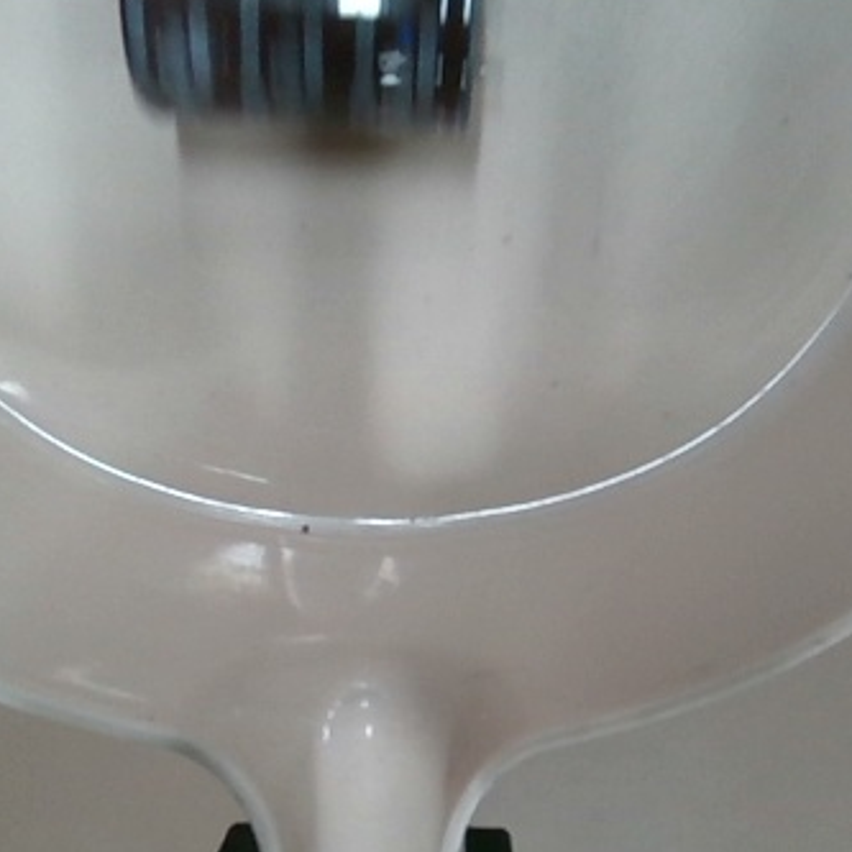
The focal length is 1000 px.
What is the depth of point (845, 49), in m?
0.161
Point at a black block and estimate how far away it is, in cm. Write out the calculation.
Pixel: (305, 26)
Endpoints: (121, 28), (482, 28)
Apparent size = 482 - 121 = 361 px
Physical size ≈ 5.7 cm
Distance from the camera = focal length * physical size / apparent size = 1000 * 5.7 / 361 = 15.8 cm
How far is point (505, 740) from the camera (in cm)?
15.1
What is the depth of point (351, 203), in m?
0.174
